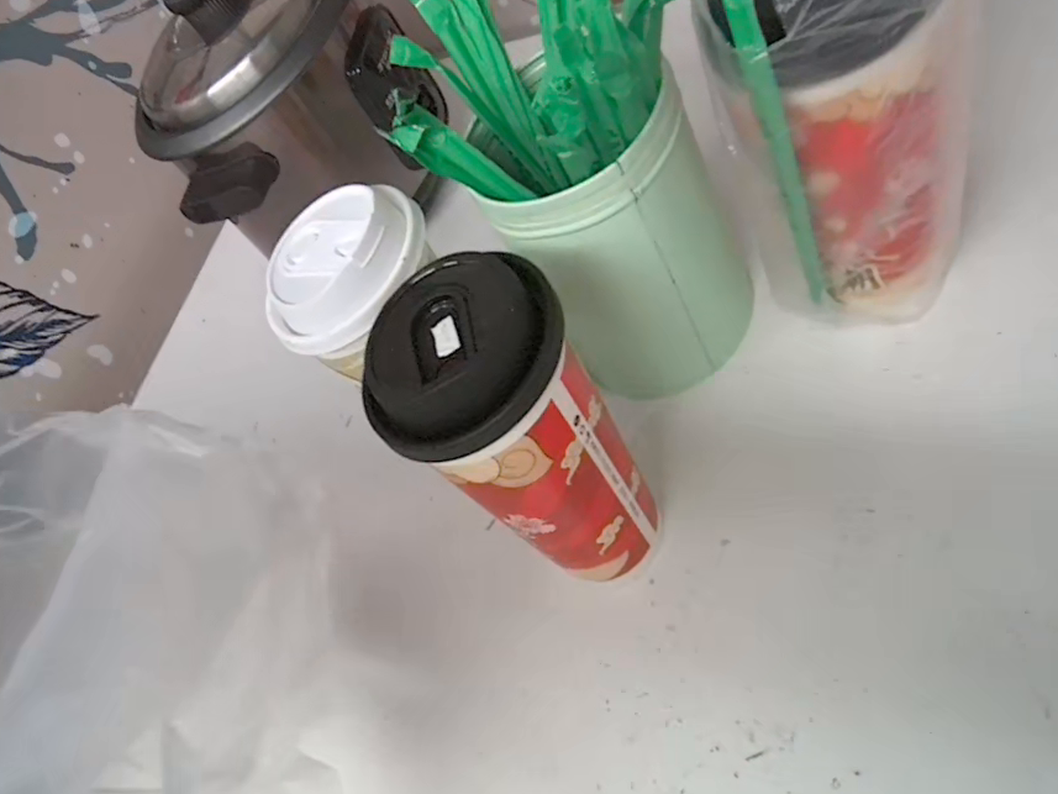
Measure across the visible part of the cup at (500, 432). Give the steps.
True size ≈ 7.5 cm
Edges: (432, 465), (595, 387)
Apparent size = √((595 − 432)² + (465 − 387)²) = 181 px
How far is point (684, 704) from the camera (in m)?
0.39
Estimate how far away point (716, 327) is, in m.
0.45
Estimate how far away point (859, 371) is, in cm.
42.5
